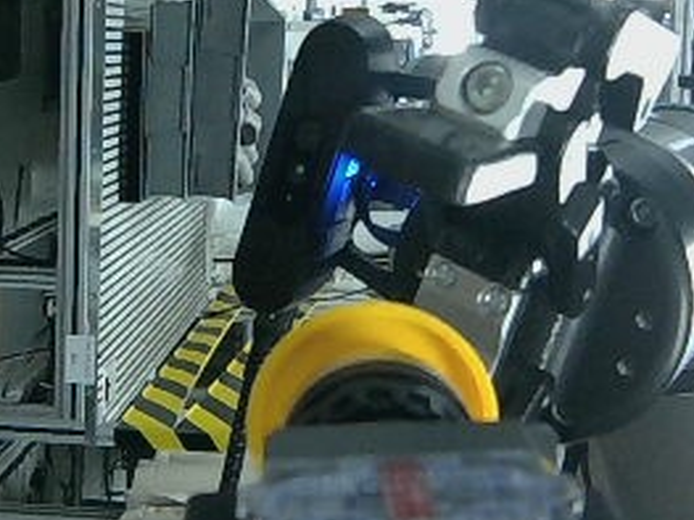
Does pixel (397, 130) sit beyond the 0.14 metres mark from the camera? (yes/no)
Yes
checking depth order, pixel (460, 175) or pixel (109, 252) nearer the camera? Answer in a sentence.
That would be pixel (460, 175).
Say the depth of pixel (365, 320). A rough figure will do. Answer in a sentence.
The depth is 0.19 metres.
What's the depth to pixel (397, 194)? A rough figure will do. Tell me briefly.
Somewhere near 0.33 metres.
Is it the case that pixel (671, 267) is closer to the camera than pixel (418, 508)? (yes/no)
No
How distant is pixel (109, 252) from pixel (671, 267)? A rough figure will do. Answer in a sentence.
That's roughly 1.91 metres.
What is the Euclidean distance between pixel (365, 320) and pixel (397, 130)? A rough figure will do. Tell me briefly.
Around 0.03 metres, point to point.
